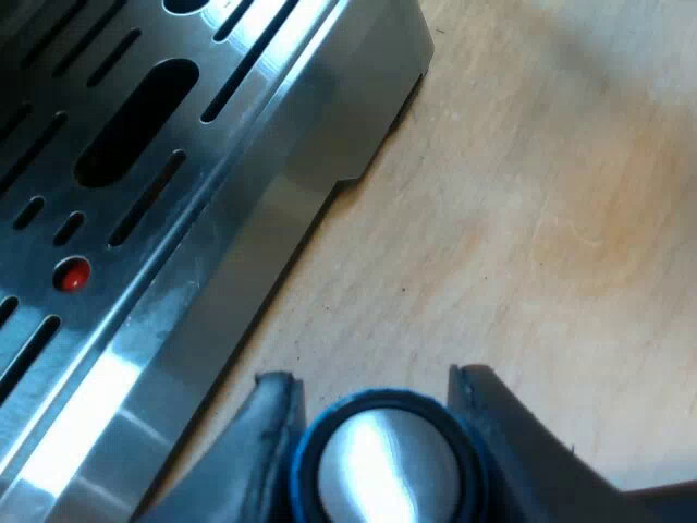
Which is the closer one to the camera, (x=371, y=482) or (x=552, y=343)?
(x=371, y=482)

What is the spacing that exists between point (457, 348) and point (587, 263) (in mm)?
50

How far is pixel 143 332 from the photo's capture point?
0.16 meters

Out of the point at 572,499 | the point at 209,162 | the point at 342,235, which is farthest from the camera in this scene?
the point at 342,235

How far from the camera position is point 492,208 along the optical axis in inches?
8.70

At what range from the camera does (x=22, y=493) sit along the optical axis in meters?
0.14

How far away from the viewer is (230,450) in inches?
3.54

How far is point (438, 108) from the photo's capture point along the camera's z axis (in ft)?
0.80

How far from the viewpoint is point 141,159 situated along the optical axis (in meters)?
0.17

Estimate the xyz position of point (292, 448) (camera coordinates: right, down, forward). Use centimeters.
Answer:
(-1.0, 2.6, 10.1)

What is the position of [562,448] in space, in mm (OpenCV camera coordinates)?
(27, 23, 88)

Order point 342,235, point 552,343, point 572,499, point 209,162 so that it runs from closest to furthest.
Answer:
point 572,499 → point 209,162 → point 552,343 → point 342,235

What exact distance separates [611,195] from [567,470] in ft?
0.51

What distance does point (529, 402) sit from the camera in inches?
7.46

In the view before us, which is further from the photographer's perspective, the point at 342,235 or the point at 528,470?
the point at 342,235

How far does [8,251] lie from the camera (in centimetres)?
16.5

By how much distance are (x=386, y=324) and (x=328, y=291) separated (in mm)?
22

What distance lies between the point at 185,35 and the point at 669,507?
17.5cm

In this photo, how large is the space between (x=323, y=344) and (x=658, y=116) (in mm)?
141

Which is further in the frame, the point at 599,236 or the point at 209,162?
the point at 599,236

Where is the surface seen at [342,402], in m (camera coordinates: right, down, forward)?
(-0.002, 0.017, 0.092)

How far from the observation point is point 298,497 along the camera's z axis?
8.4 cm

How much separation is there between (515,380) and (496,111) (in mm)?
102
